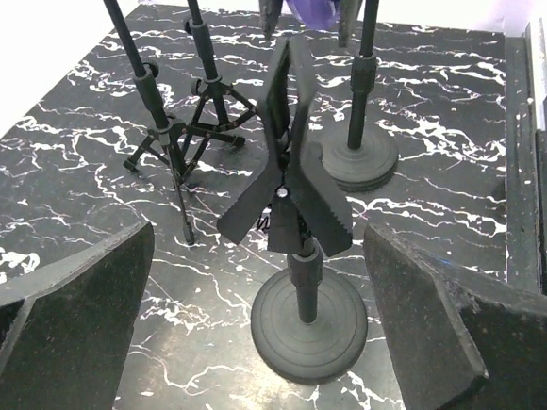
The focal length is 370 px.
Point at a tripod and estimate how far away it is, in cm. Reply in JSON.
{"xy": [308, 324], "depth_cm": 34.5}
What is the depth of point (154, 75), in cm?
36.8
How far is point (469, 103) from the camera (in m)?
0.503
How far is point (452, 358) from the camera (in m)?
0.082
